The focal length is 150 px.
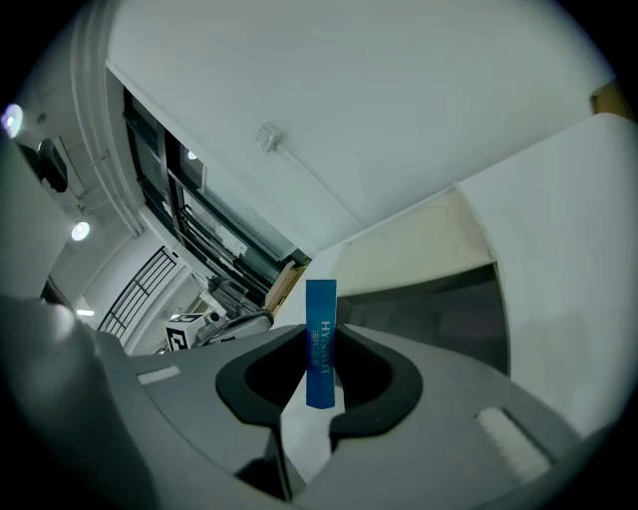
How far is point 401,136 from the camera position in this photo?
13.10 inches

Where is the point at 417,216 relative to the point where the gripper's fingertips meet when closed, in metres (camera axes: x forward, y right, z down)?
(0.094, 0.154, -0.107)

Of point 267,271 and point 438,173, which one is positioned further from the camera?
point 267,271

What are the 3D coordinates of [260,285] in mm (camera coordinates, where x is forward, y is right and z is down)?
(2358, -969, 545)

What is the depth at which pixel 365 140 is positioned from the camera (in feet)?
1.247

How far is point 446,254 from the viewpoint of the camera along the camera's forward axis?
12.7cm

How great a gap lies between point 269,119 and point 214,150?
0.386m

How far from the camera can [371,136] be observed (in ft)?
1.201

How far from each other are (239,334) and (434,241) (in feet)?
0.946

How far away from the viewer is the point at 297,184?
1.887 ft

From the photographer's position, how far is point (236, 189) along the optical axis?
0.700 meters

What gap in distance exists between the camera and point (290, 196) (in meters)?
0.628

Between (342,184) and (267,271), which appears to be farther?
(267,271)

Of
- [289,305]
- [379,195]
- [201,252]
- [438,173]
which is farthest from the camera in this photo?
[201,252]

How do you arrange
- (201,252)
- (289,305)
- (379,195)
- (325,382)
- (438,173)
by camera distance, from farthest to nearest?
(201,252)
(289,305)
(379,195)
(438,173)
(325,382)

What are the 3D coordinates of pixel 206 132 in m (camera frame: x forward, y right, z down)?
(0.513, -0.550, -0.586)

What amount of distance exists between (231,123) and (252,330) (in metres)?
0.754

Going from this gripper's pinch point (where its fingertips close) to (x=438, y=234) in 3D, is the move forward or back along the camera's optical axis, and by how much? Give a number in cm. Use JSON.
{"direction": "forward", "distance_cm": 4.3}

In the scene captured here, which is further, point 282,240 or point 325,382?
point 282,240

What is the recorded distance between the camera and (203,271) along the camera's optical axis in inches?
127.60

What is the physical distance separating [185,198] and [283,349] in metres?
2.636

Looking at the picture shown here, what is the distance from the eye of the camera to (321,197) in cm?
57.8

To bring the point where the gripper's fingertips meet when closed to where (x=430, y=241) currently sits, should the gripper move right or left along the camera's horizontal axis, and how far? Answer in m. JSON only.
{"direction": "right", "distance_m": 0.139}

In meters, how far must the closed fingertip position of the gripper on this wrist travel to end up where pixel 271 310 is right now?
0.722

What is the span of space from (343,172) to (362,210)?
0.517 feet

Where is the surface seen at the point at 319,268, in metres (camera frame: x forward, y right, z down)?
(0.624, 0.001, 0.067)

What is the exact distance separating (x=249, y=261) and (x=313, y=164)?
6.286 feet
